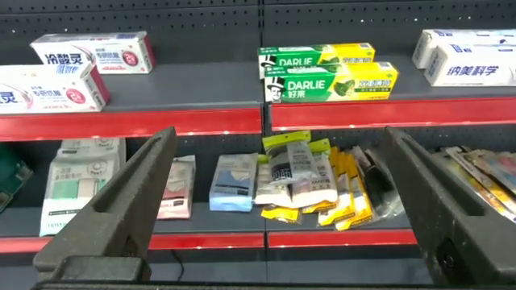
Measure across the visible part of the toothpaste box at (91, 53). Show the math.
Physical span ≈ 19.6 cm
Edge pixels: (39, 55), (152, 52)
Apparent span = √((152 - 39)² + (55 - 52)²) = 113 px
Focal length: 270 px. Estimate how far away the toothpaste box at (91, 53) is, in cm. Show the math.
Depth = focal length · physical span / apparent span = 270 · 19.6 / 113 = 46.8 cm
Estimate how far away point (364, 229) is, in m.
0.680
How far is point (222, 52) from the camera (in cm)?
55.2
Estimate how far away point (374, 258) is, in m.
1.001
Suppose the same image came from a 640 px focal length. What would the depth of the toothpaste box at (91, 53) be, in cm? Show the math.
Depth = focal length · physical span / apparent span = 640 · 19.6 / 113 = 111.0 cm
